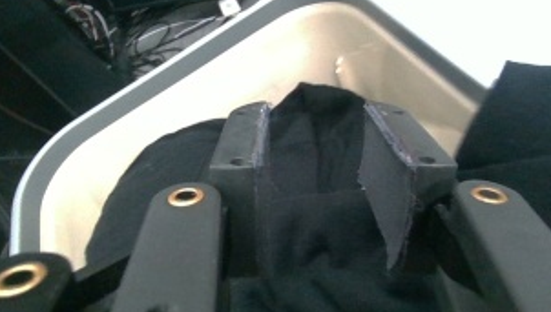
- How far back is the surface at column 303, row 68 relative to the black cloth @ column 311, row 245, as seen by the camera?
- ~5.1 centimeters
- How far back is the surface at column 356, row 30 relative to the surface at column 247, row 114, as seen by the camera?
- ~8.7 centimeters
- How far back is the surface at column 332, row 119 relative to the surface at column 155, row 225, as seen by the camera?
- ~16.2 centimeters
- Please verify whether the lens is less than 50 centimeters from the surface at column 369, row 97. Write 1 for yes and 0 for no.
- 1
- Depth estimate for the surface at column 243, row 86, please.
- ~22.9 centimeters
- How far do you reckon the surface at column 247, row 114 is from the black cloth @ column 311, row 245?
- ~9.0 centimeters
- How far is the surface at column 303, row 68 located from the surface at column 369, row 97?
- ~4.2 centimeters
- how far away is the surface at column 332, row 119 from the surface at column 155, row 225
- ~17.4 centimeters
